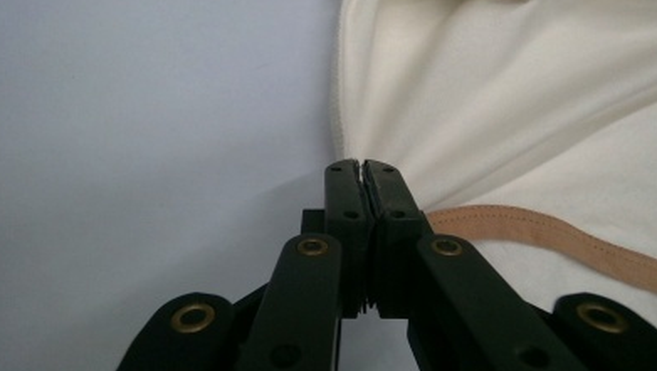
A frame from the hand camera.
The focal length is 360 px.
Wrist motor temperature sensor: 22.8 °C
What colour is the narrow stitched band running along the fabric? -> Tan brown
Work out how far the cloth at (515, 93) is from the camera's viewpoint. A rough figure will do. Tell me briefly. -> The z-distance from the camera to the cloth at (515, 93) is 15 centimetres.
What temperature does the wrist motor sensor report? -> 22.8 °C
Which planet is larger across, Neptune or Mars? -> Neptune is larger across than Mars.
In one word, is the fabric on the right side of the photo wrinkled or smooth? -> Wrinkled
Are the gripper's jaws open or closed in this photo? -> Closed, or nearly so
